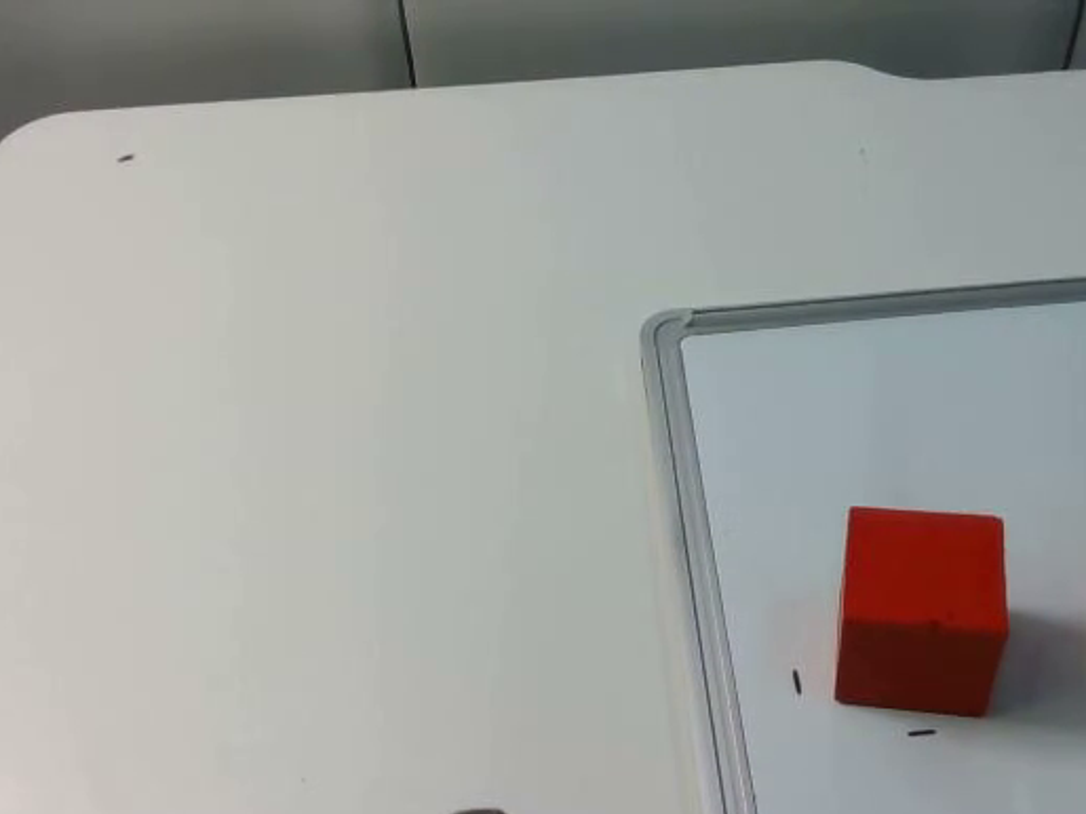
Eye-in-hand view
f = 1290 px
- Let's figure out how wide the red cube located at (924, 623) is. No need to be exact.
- 5 cm
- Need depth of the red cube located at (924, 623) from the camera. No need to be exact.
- 41 cm
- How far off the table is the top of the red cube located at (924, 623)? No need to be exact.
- 6 cm
